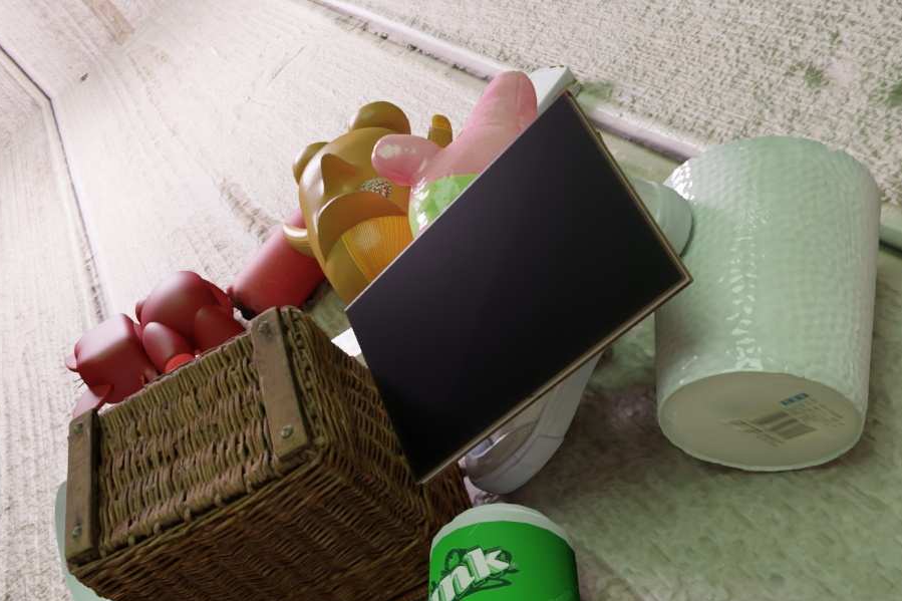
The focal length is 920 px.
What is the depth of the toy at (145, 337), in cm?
99.1
